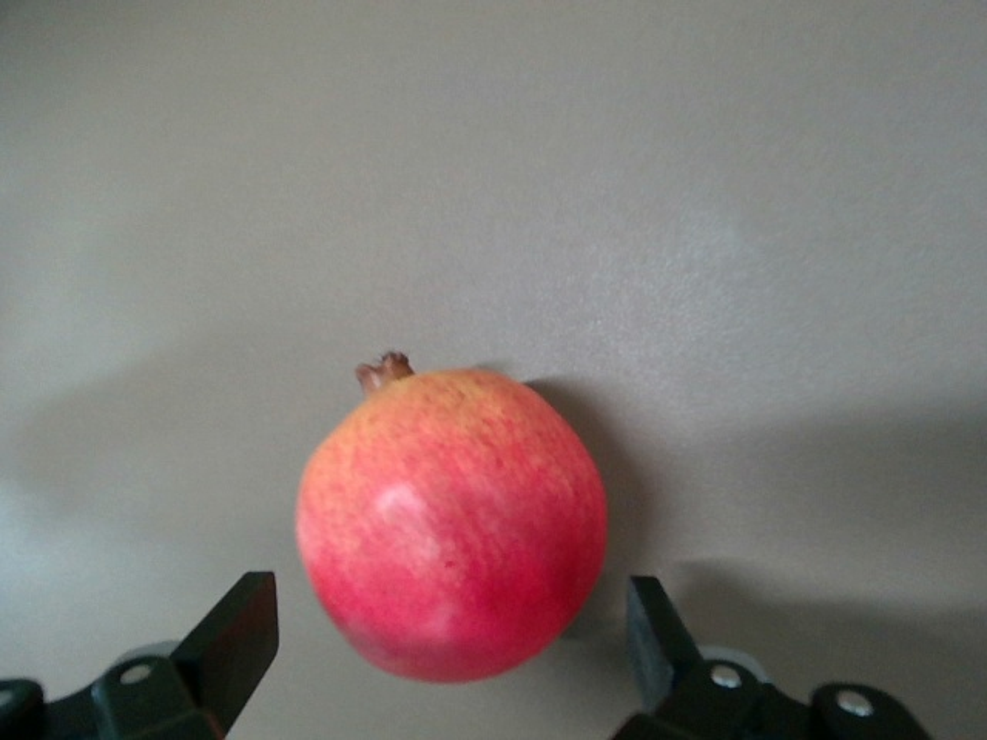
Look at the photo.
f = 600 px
Operator: Is the gap between the fingertips and the pomegranate smaller than 2.6 cm? Yes or no?
Robot: No
